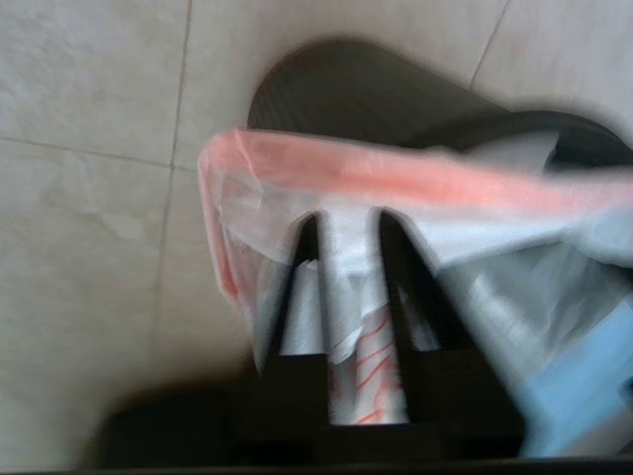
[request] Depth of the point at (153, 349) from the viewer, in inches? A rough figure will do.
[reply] 25 in
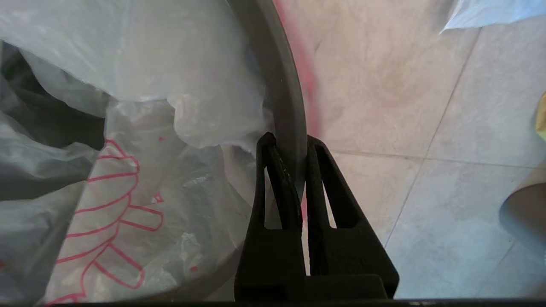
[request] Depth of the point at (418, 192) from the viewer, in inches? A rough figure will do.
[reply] 20 in
